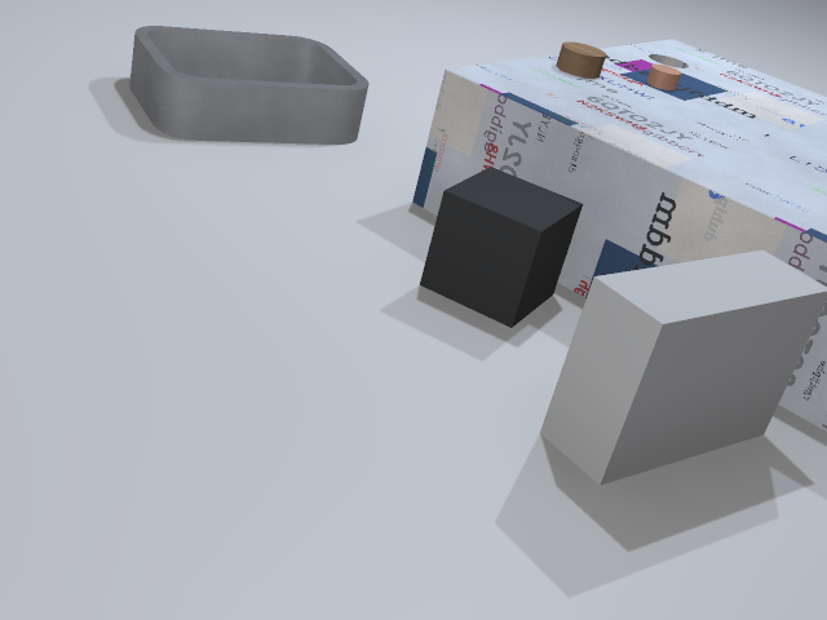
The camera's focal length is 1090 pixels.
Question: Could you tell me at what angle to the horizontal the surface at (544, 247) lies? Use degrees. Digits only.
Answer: 90

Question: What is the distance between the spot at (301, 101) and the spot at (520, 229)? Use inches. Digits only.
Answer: 7

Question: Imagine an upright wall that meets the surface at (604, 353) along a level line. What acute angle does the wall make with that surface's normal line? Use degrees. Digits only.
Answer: 90

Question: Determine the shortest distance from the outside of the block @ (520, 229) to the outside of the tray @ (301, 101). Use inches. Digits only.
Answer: 5

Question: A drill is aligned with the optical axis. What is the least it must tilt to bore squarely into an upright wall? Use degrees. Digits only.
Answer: 28

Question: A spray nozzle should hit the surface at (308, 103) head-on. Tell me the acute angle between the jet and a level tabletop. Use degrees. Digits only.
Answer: 0

